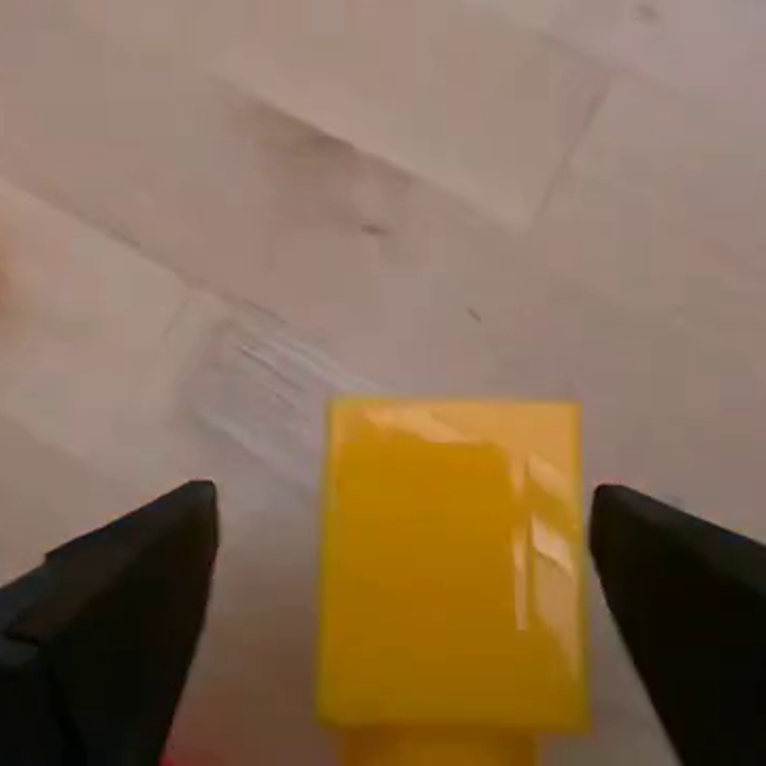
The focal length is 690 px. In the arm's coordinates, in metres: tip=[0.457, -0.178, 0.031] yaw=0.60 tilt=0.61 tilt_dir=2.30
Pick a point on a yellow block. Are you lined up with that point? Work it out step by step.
Yellow block: at (452, 558)
Spot straight below the gripper: (414, 502)
Gap right in the image ≈ 0.004 m
Gap up in the image ≈ -0.008 m
Image right, in the arm's axes = (cos(yaw), sin(yaw)) = (cos(0.60), sin(0.60)) = (0.825, 0.565)
Image up, in the arm's axes = (-sin(yaw), cos(yaw)) = (-0.565, 0.825)
Move = gap right · image right + gap up · image up = 0.004 · (0.825, 0.565) + (-0.008) · (-0.565, 0.825) = (0.008, -0.004) m
Goal = tip + move = (0.457, -0.178) + (0.008, -0.004) = (0.465, -0.182) m
Distance to move = √(0.008² + (-0.004)²) = 0.009 m
Lined up (within 0.02 m)? 0.009 < 0.02, so yes
